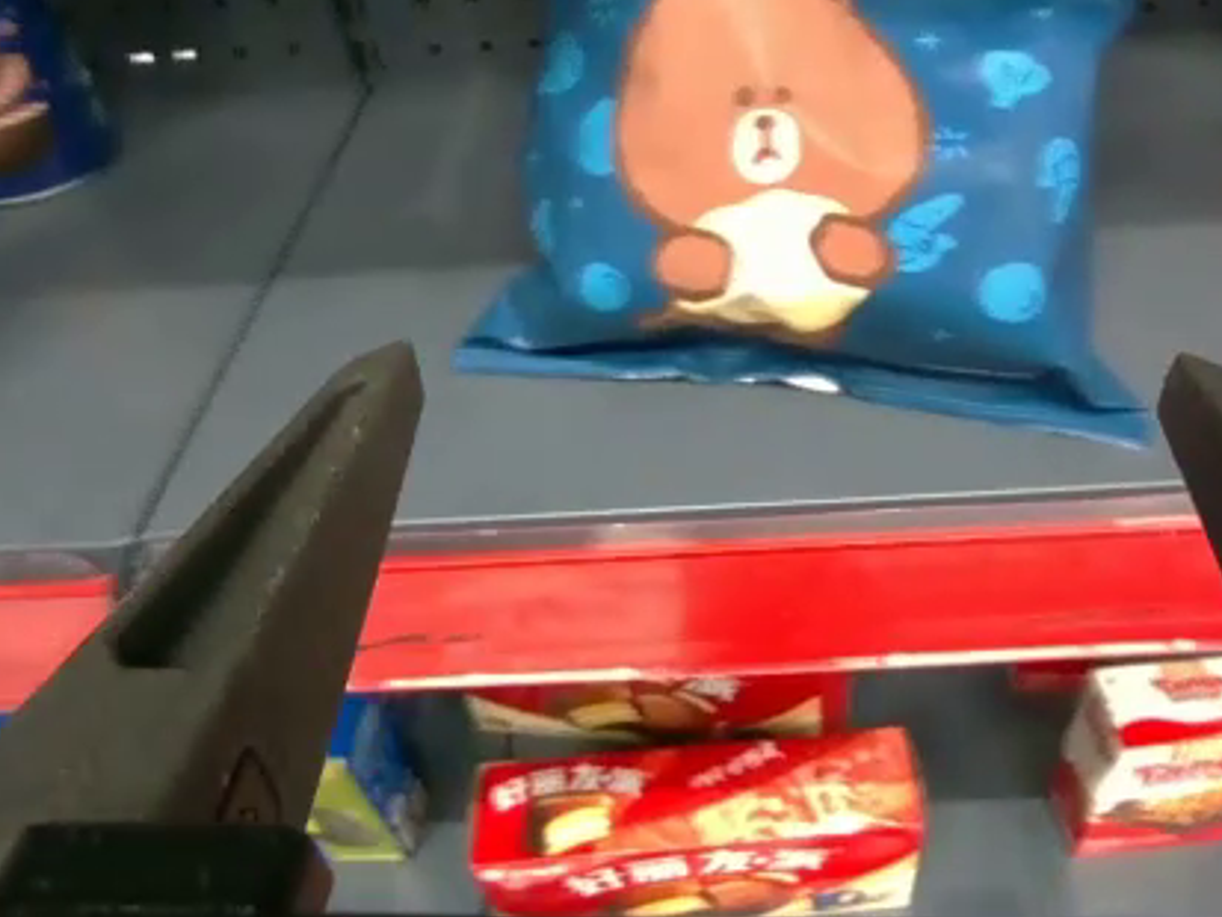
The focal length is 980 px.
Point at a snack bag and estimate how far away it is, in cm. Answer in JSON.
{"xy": [809, 155], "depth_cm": 22.8}
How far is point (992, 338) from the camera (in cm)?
24.9
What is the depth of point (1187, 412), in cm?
11.5
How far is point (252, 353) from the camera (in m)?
0.303
